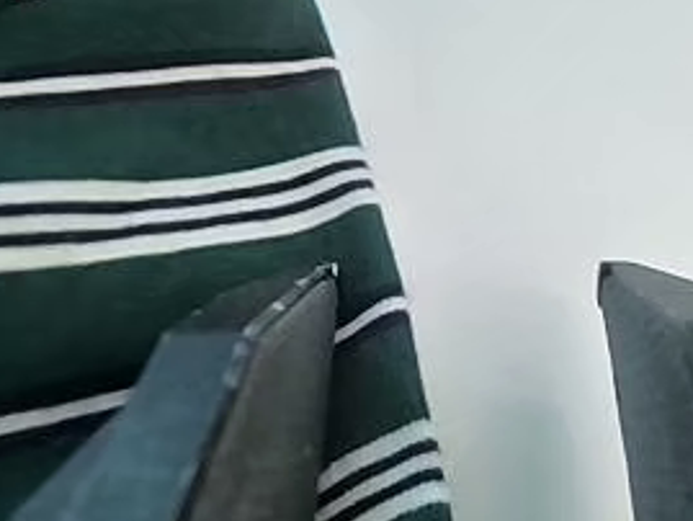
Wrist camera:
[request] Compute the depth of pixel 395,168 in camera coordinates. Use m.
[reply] 0.122 m
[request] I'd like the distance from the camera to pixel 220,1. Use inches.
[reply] 4.7 in
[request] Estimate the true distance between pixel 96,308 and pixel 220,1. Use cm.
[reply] 5.2 cm
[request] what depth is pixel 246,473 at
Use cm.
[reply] 6.7 cm
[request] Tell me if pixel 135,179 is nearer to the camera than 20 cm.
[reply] yes
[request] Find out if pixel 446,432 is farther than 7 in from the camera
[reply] no
